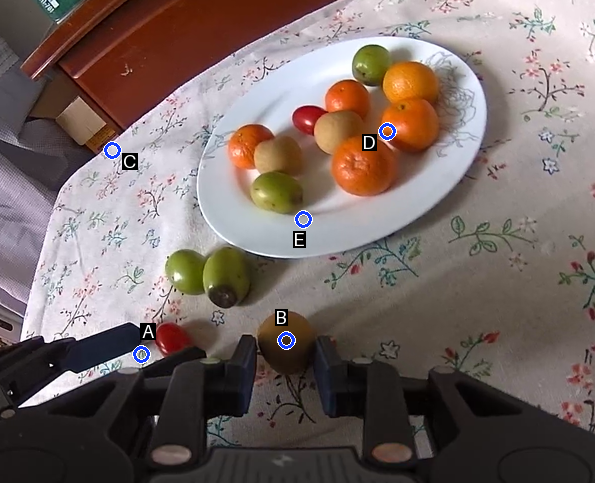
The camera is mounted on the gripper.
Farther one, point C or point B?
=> Point C.
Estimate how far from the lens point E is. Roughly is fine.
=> ~21 cm.
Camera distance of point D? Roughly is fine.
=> ~20 cm.
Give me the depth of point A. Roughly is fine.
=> ~22 cm.
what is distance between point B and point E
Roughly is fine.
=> ~9 cm.
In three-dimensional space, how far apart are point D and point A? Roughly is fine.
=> ~21 cm.
